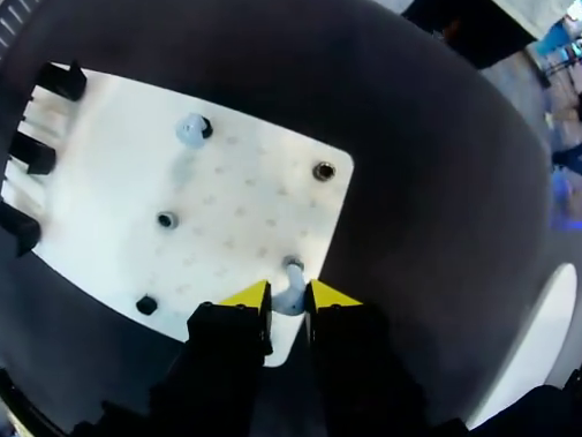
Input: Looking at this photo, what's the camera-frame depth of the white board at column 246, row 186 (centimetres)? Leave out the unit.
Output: 14.3
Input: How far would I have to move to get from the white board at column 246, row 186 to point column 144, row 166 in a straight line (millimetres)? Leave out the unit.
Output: 69
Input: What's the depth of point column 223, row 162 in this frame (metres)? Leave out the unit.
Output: 0.141
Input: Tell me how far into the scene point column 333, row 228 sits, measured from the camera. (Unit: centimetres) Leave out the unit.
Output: 15.3
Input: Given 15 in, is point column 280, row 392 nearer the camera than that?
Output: yes
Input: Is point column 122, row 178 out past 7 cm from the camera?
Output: yes
